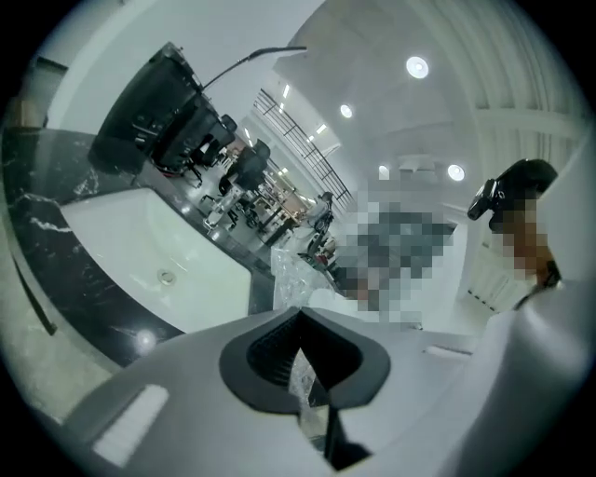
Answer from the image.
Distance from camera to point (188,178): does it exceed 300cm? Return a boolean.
false
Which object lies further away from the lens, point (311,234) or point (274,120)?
point (274,120)
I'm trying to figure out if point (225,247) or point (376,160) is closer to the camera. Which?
point (225,247)
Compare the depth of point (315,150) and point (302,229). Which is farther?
point (315,150)
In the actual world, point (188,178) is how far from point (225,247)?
about 219cm
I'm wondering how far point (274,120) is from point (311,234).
about 539cm
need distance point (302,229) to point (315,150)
about 493cm
